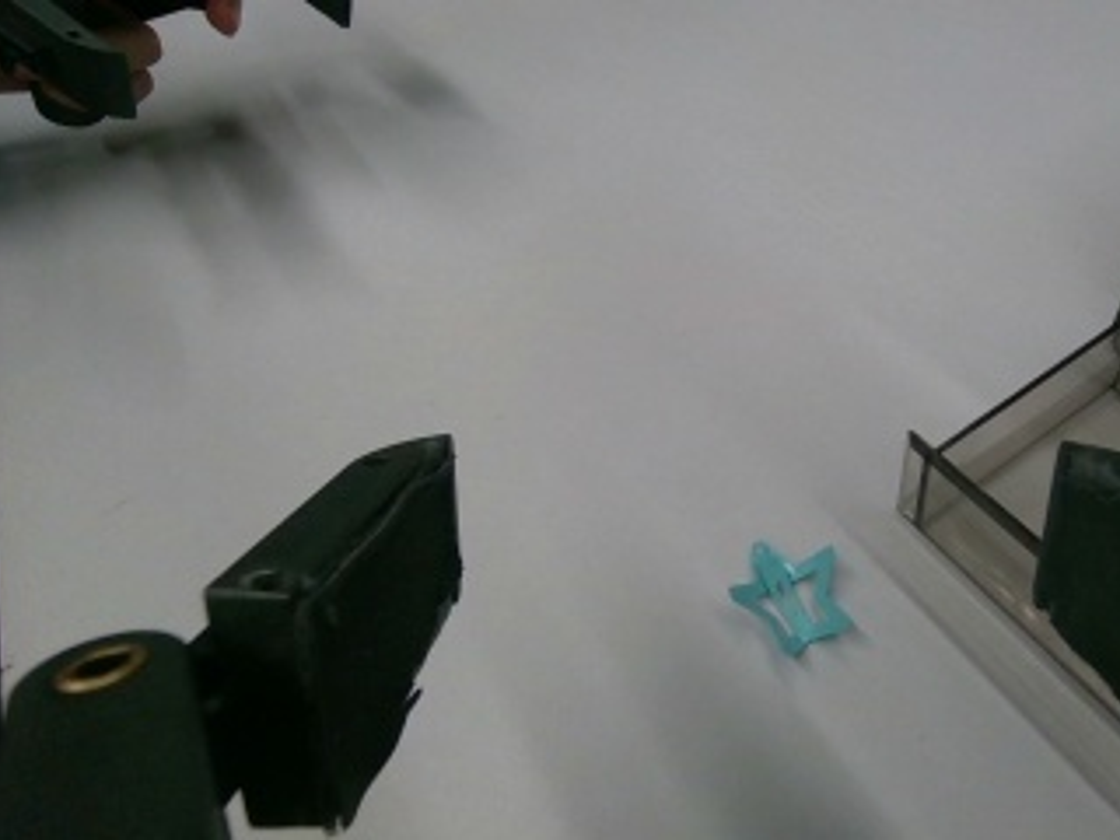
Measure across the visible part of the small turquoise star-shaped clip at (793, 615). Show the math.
Real size ≈ 2.3 cm
Edge pixels: (778, 552), (802, 651)
Apparent size = √((802 − 778)² + (651 − 552)²) = 102 px
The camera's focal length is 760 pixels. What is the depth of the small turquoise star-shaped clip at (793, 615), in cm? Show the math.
Distance = focal length × real size / apparent size = 760 × 2.3 / 102 = 17.1 cm
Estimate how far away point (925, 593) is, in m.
0.16
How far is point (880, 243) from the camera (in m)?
0.24
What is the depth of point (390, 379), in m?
0.23
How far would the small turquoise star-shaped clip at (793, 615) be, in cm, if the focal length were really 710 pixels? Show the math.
Distance = focal length × real size / apparent size = 710 × 2.3 / 102 = 16.0 cm
